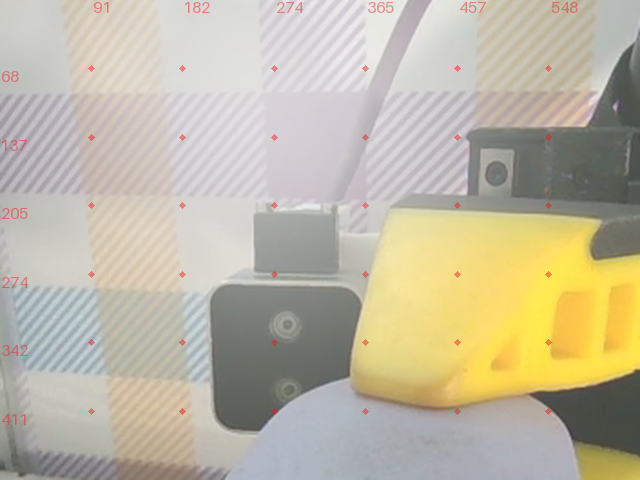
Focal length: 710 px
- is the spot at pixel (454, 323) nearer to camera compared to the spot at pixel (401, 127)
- Yes.
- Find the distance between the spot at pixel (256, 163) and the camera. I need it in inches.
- 24.8 inches.
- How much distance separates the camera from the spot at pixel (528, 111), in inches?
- 22.0 inches.
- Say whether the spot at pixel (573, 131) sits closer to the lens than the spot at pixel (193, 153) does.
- Yes.
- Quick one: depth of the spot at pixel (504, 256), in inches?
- 3.8 inches.
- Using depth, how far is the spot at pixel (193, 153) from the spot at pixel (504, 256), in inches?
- 22.4 inches.
